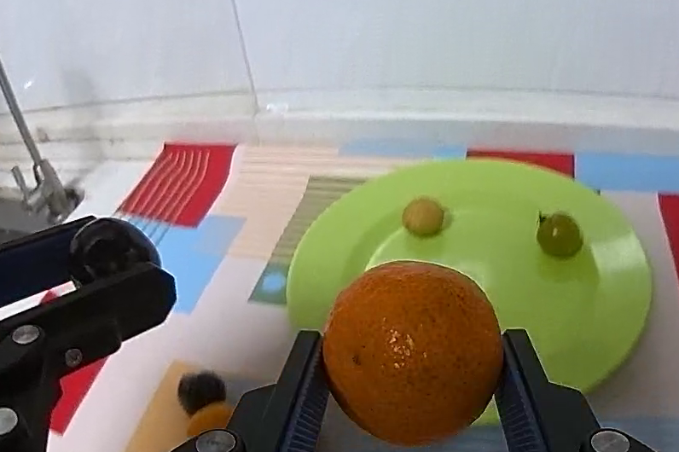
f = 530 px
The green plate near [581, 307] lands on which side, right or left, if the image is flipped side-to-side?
left
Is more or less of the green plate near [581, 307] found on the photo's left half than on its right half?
less
